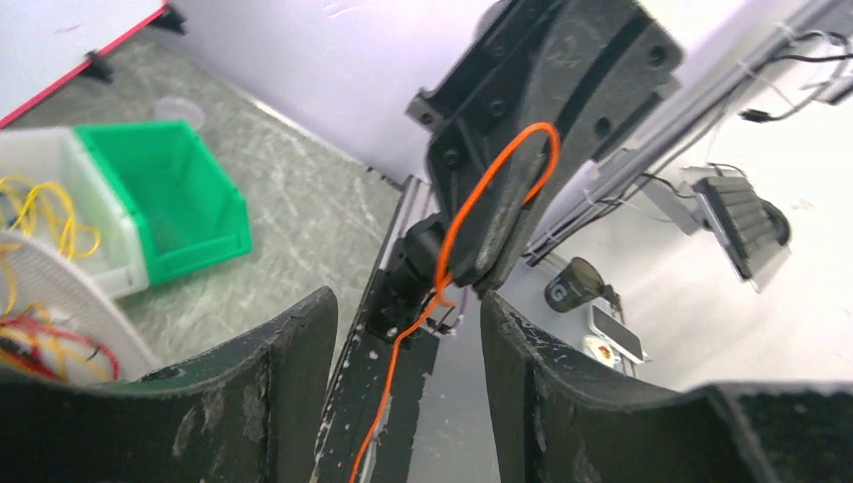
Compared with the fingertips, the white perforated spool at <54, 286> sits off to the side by 235 millimetres to the left.
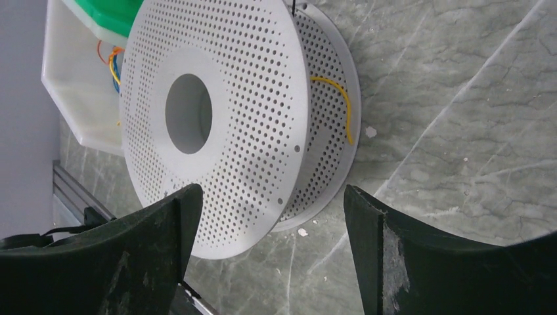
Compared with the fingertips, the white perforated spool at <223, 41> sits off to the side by 30 millimetres to the left.
